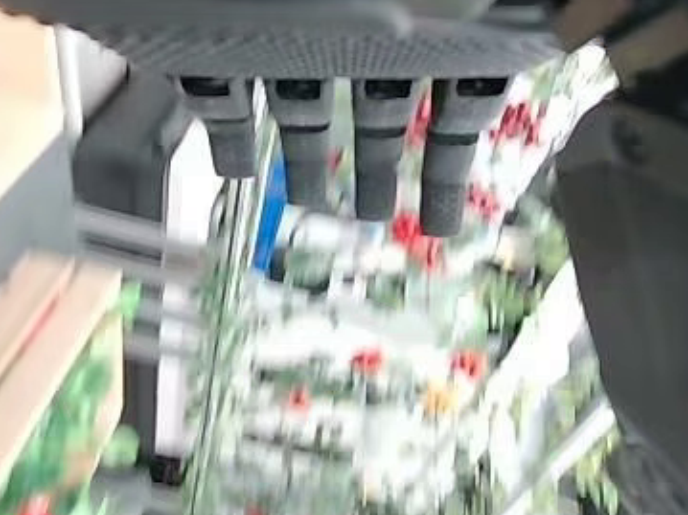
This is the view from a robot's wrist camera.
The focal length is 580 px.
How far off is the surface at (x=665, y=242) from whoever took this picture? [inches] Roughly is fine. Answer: 3 in
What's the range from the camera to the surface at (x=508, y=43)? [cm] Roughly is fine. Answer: 7 cm
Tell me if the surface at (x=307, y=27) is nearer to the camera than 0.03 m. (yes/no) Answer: no
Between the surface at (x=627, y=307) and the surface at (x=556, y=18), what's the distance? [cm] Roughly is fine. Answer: 4 cm
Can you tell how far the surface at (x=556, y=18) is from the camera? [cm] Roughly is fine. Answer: 6 cm
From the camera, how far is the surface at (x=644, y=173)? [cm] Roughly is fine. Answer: 7 cm
